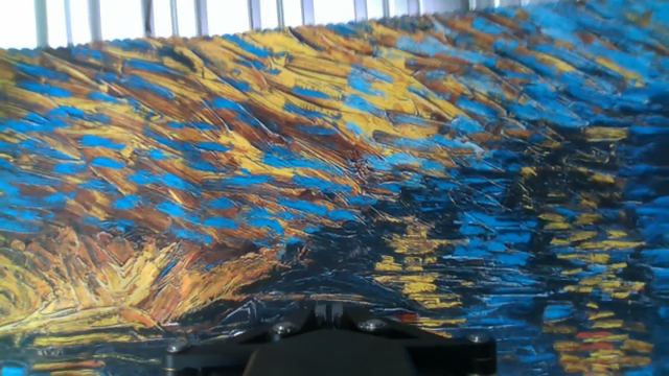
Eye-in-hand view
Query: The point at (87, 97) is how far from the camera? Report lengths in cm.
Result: 34.3
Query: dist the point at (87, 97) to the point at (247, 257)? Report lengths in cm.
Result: 16.3
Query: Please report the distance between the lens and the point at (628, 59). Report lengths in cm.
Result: 34.7
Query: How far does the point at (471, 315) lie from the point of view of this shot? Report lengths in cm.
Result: 34.5
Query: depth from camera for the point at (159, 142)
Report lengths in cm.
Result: 33.9
